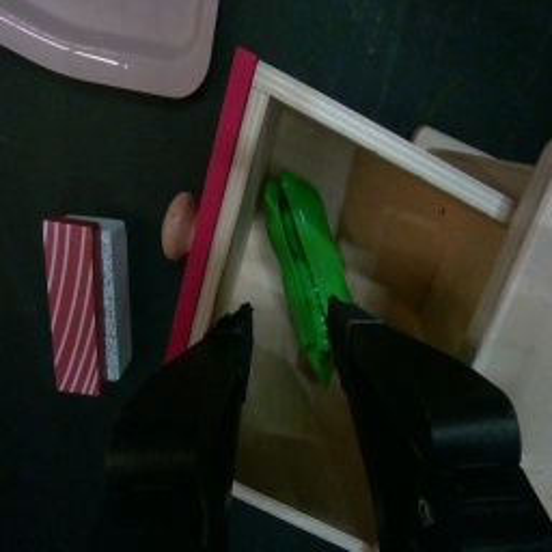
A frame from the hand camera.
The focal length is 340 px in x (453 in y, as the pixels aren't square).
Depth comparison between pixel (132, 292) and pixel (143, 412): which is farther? Pixel (132, 292) is deeper.
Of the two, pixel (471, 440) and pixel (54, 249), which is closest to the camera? Pixel (471, 440) is nearer the lens.
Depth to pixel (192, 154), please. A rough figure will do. The camera is 7 in from pixel (192, 154).
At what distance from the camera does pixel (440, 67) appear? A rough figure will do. It's 7 in away.
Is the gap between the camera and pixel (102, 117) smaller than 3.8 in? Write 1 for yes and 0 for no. 0
